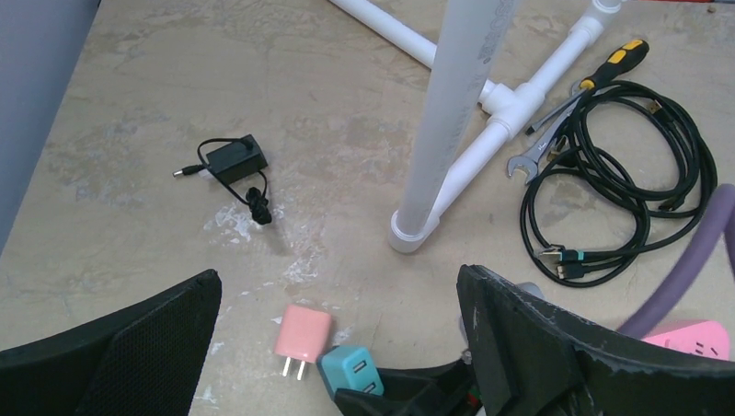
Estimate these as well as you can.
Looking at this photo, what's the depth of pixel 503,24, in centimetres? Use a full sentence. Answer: From the lens, pixel 503,24 is about 14.3 centimetres away.
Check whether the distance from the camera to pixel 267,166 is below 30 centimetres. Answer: No
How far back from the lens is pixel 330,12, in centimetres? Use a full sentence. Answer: The depth of pixel 330,12 is 50.6 centimetres.
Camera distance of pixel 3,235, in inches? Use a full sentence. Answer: The camera sees pixel 3,235 at a depth of 15.3 inches.
